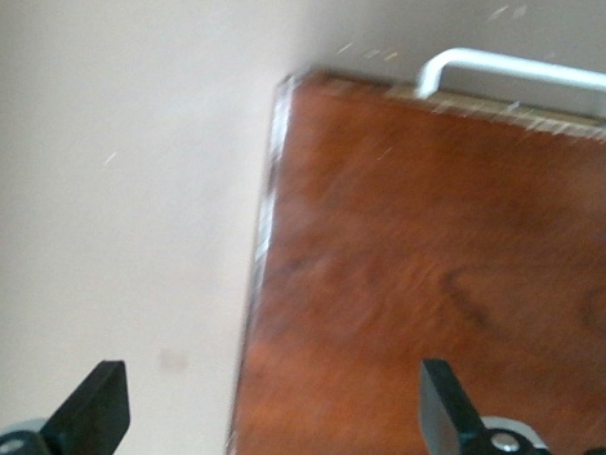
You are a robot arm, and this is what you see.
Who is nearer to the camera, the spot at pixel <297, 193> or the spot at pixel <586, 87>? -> spot at pixel <297, 193>
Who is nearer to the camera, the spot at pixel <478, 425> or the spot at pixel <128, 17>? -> spot at pixel <478, 425>
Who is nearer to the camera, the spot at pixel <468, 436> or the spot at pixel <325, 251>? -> spot at pixel <468, 436>
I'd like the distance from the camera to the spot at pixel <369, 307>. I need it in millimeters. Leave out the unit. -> 301
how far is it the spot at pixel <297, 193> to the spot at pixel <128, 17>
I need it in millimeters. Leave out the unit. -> 296
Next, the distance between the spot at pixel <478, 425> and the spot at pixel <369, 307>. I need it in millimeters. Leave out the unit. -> 183
